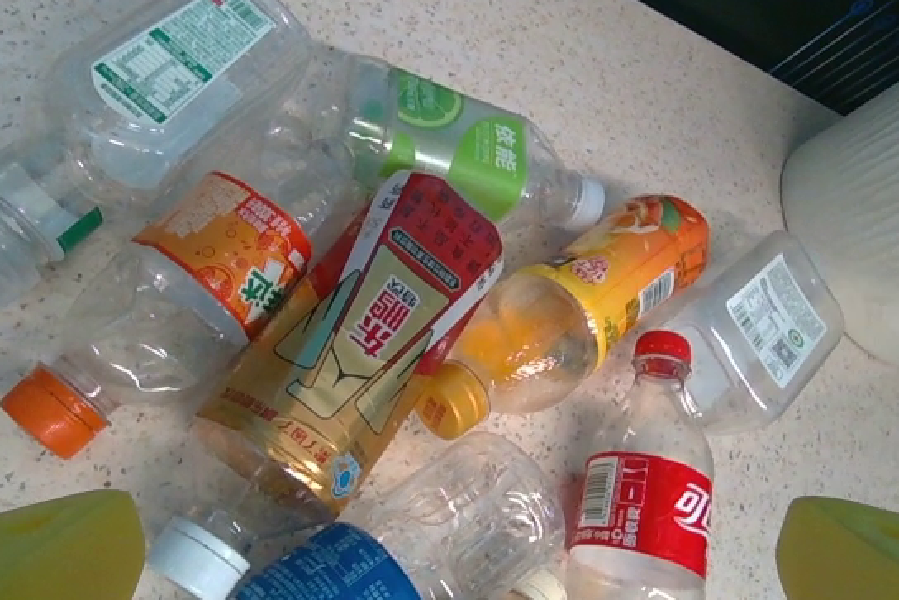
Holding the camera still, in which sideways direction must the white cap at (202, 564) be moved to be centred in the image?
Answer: right
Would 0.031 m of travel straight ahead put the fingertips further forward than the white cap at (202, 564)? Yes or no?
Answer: no
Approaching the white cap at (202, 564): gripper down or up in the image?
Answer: down
